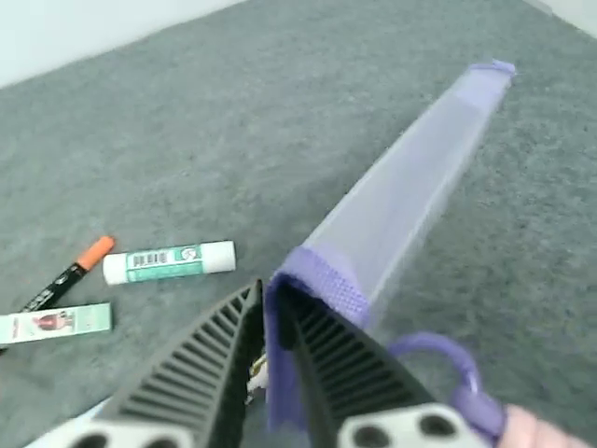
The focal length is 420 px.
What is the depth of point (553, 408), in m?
0.25
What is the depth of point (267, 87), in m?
0.31
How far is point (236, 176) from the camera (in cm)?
28.2
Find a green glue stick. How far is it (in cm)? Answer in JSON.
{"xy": [208, 257], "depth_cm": 25.1}
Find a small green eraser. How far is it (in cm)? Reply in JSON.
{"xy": [21, 327], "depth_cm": 22.4}
